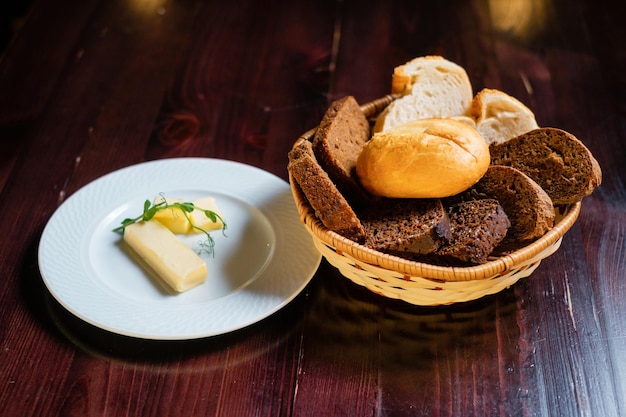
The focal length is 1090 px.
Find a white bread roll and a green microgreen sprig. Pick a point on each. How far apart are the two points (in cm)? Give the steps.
White bread roll: at (423, 160), depth ≈ 70.7 cm
Green microgreen sprig: at (184, 210), depth ≈ 76.8 cm
Gap across the image ≈ 16.6 cm
Depth gap = 76.8 − 70.7 = 6.1 cm
Total distance = √(gap across the image² + depth gap²) = √(16.6² + 6.1²) = 17.7 cm
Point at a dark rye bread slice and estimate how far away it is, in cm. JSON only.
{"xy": [551, 163], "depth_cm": 73.9}
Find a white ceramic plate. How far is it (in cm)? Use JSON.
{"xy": [233, 268], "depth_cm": 75.3}
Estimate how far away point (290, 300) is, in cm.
71.8
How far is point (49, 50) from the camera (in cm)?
102.2
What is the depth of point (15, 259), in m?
0.77
